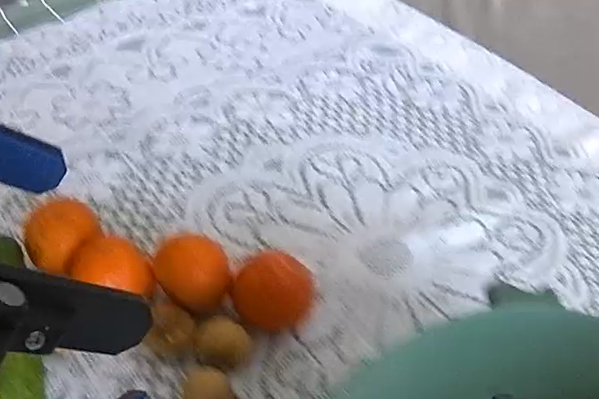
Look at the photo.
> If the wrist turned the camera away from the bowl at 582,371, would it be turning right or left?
Left
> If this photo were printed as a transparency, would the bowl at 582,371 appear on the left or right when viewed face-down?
Left
